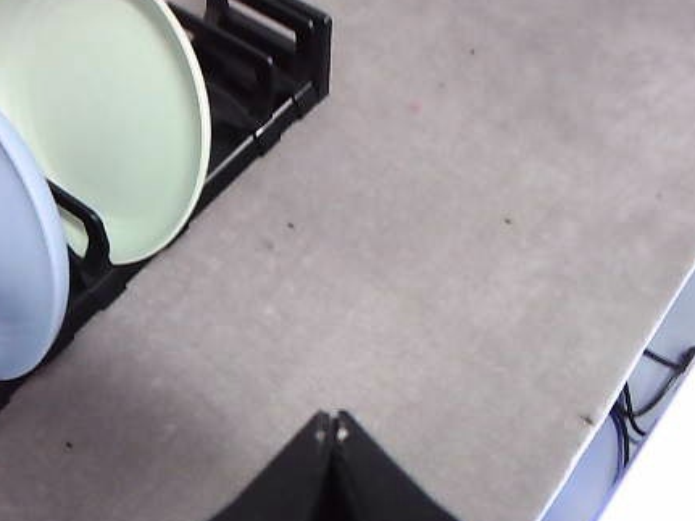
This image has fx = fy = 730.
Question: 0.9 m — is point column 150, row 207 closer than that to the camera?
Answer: Yes.

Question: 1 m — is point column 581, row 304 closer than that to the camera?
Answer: Yes.

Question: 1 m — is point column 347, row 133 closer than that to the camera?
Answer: Yes.

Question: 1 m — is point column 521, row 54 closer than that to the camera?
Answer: Yes.

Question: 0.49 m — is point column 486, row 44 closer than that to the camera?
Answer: No.

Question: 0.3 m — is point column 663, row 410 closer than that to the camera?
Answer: No.

